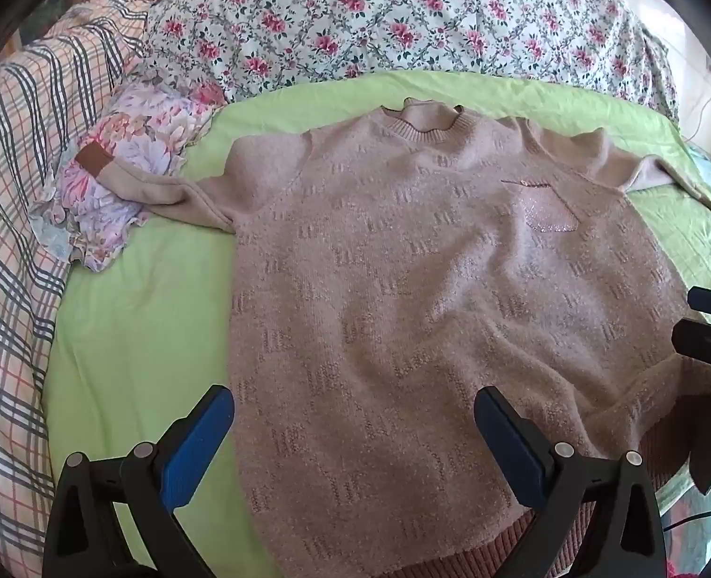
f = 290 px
(1) Where in the image do you see a green sheet, and how far from the camera (in inches)?
Solution: <133, 327>, 10 inches
(2) What's the range from the camera to pixel <309, 308>? Reply in plain English.
Solution: Around 9 inches.
(3) pinkish-beige knit sweater visible?
Solution: Yes.
